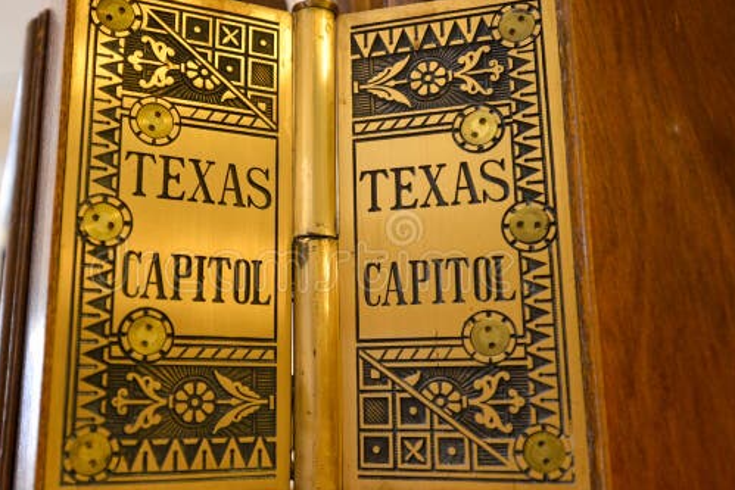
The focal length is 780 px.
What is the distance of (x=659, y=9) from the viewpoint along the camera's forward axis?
414mm

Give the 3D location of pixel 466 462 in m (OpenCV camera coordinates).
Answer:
(0.05, 0.11, 0.40)

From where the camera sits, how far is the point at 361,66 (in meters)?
0.46

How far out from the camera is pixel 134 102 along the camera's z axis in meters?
0.42

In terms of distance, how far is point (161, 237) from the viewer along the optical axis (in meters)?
0.41

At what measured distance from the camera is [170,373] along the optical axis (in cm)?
40

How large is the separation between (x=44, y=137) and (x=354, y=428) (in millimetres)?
240

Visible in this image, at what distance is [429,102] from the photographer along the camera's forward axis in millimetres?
450

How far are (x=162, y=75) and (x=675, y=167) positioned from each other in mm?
274

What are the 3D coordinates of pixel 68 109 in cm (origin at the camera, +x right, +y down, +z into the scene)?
(-16, -7, 40)

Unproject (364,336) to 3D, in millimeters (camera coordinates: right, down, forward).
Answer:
(-2, 51, 431)

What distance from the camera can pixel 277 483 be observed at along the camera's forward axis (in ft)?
1.36

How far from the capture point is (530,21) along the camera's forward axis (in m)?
0.44

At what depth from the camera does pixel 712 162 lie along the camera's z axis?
392mm

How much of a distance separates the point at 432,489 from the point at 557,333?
0.34ft

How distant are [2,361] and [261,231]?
0.59 feet

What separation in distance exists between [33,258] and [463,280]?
243 mm
